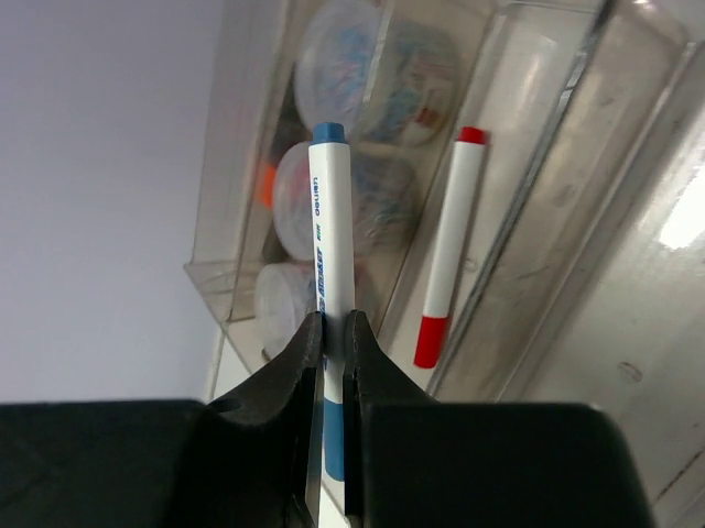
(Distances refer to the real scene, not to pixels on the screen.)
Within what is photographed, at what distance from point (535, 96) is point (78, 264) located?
371 mm

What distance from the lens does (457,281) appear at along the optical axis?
218 millimetres

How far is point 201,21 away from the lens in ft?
1.042

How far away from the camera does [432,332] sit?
8.72 inches

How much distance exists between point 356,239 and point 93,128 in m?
0.240

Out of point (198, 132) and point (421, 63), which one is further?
point (198, 132)

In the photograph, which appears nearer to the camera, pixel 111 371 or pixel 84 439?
pixel 84 439

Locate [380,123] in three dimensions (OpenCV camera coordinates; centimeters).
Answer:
(1.1, -6.2, 18.7)

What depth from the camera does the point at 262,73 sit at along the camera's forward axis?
0.308m

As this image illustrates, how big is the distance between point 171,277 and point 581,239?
1.238ft

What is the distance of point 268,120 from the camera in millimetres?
308

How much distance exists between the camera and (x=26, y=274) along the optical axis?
34.8 centimetres

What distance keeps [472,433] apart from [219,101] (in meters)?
0.378

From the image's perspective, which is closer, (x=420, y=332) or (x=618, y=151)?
(x=618, y=151)

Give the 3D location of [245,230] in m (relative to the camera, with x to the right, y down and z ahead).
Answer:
(-0.084, -0.028, 0.336)

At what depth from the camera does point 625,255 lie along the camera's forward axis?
0.158m

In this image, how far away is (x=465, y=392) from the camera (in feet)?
0.583
